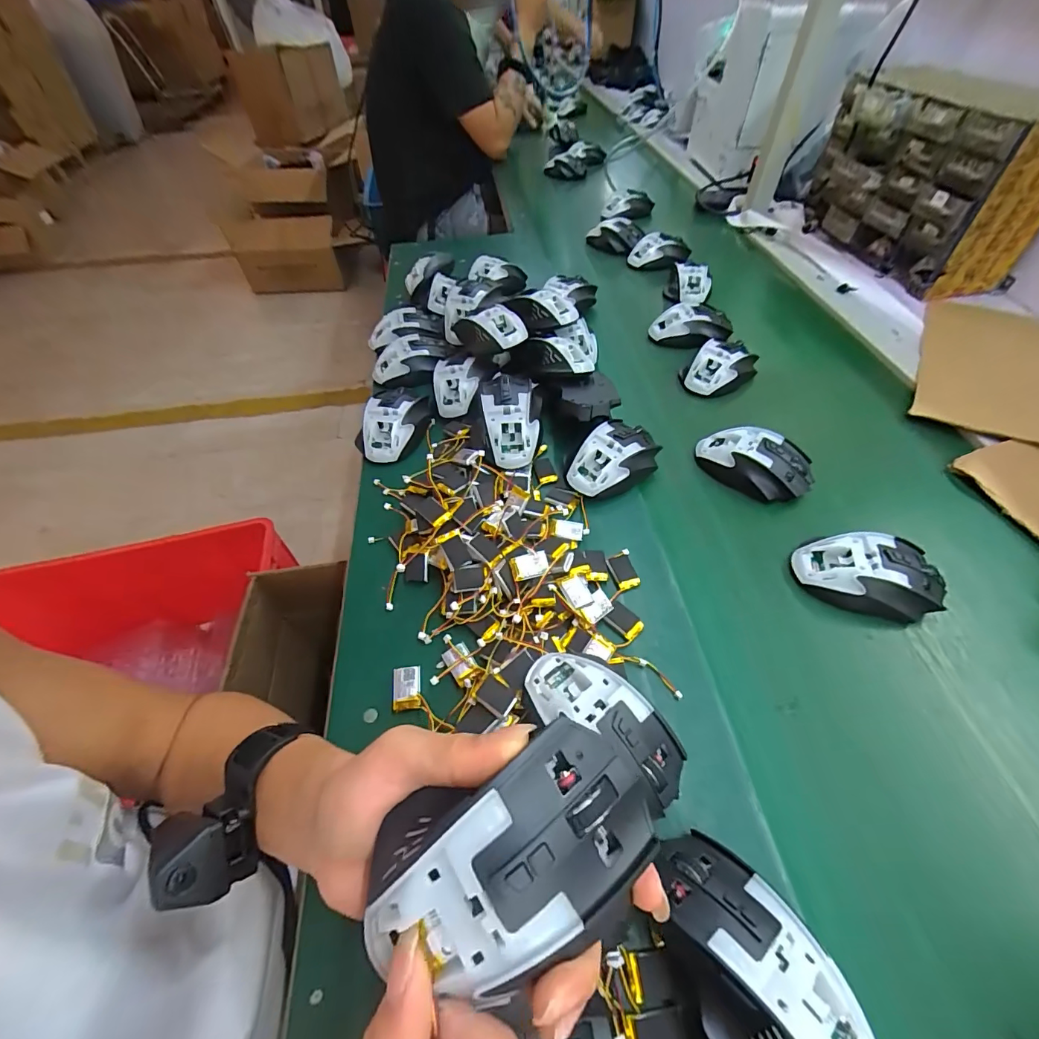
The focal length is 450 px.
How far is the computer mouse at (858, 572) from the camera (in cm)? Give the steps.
Edge pixels: (790, 554), (945, 594)
Real size ≈ 14.1 cm
Size in the image = √((945 - 790)² + (594 - 554)²) = 160 px
Depth = focal length · real size / size in the image = 450 · 14.1 / 160 = 39.7 cm
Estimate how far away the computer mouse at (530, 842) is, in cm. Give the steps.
Edge pixels: (365, 950), (659, 797)
Real size ≈ 11.9 cm
Size in the image = √((659 - 365)² + (950 - 797)²) = 331 px
Depth = focal length · real size / size in the image = 450 · 11.9 / 331 = 16.2 cm
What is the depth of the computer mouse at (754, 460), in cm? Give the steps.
Edge pixels: (700, 439), (808, 491)
Real size ≈ 12.8 cm
Size in the image = √((808 - 700)² + (491 - 439)²) = 120 px
Depth = focal length · real size / size in the image = 450 · 12.8 / 120 = 48.0 cm
